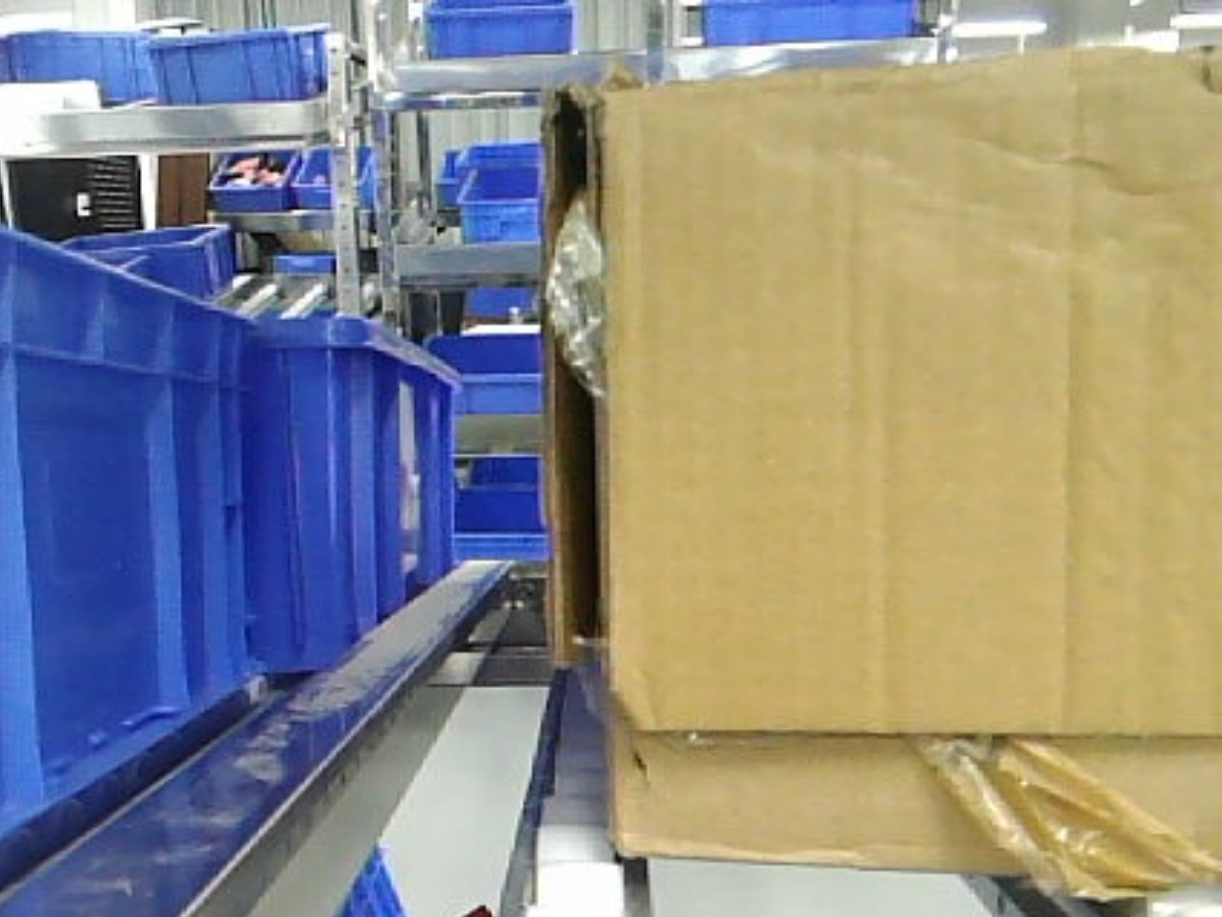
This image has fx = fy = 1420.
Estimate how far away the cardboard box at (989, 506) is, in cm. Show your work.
Real size ≈ 18.5 cm
Edges: (989, 64), (989, 869)
Apparent size = 869 - 64 = 805 px
Depth = focal length * real size / apparent size = 1420 * 18.5 / 805 = 32.6 cm
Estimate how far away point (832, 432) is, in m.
0.33
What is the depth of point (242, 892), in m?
0.33
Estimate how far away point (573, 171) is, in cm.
35.4
